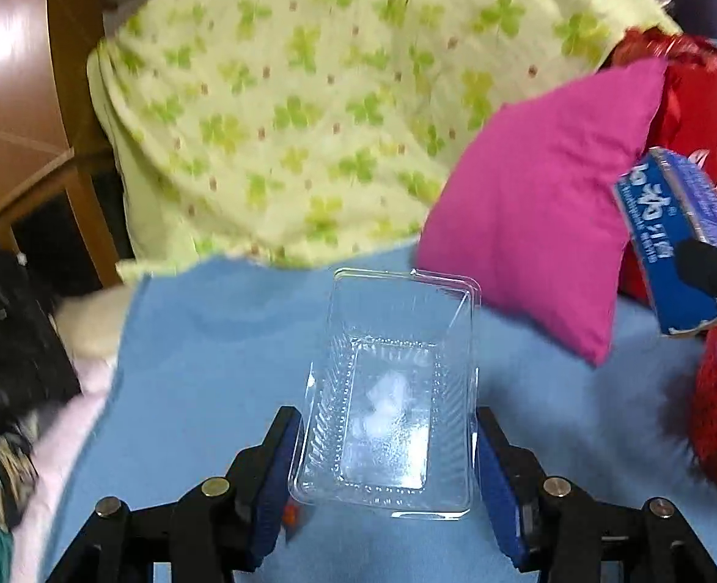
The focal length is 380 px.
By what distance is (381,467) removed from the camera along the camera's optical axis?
0.441 feet

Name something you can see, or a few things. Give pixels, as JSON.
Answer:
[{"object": "clear tray", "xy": [392, 395]}]

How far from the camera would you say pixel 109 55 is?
2.491 ft

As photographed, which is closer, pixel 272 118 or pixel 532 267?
pixel 532 267

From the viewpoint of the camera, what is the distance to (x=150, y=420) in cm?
44.6

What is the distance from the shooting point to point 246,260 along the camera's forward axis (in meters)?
0.722

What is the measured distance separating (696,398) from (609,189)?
0.786 feet

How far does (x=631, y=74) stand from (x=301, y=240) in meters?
0.746

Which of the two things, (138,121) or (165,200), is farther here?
(165,200)

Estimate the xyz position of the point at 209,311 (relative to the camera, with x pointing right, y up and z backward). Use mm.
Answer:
(-259, -31, -618)

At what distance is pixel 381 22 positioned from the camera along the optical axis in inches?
32.85

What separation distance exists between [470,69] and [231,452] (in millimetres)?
819

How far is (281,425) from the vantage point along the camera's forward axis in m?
0.103

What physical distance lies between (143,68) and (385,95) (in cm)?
70.2

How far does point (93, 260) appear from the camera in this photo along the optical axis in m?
0.835

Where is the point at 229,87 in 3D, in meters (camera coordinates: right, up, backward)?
(-0.351, 0.553, -0.862)

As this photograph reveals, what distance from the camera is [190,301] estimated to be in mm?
633

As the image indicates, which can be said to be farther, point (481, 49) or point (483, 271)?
point (481, 49)
